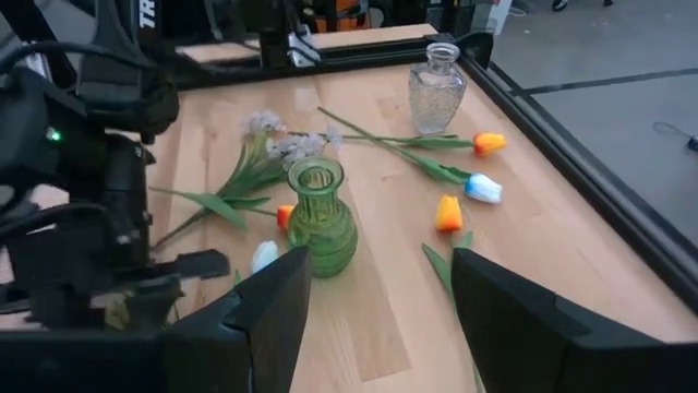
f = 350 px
Prompt: If this photo were mirrored horizontally, which would appear on the right, the green vase seen at (317,218) or the white tulip seen at (483,188)?
Response: the green vase

Prompt: When pixel columns are numbered from the right, which object has the smaller column index, the green vase seen at (317,218) or the white tulip seen at (483,188)?
Response: the white tulip

